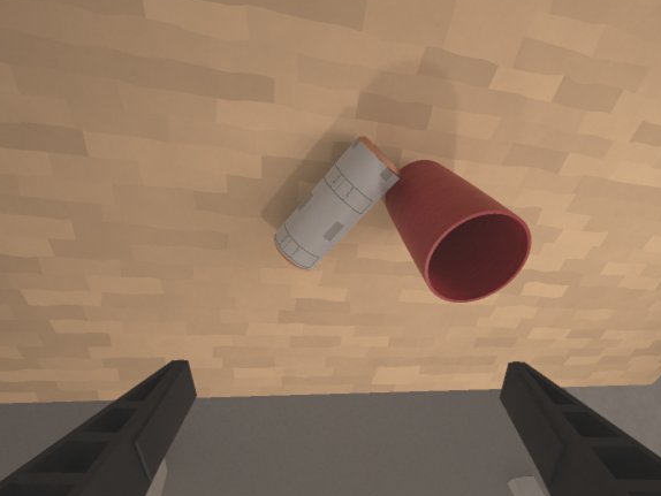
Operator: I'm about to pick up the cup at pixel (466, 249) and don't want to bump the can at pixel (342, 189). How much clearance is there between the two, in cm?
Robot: 0.8 cm.
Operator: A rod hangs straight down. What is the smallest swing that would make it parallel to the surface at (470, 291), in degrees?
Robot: 1°.
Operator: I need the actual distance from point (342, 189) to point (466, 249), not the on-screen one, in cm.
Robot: 13.3 cm.
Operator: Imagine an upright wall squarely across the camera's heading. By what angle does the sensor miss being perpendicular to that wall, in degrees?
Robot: 32°.
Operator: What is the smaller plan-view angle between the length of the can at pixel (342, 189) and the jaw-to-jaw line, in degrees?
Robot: 47°.
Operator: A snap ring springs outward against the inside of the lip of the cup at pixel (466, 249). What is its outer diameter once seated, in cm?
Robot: 7.9 cm.
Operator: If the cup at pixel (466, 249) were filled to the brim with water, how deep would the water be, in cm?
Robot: 12.8 cm.
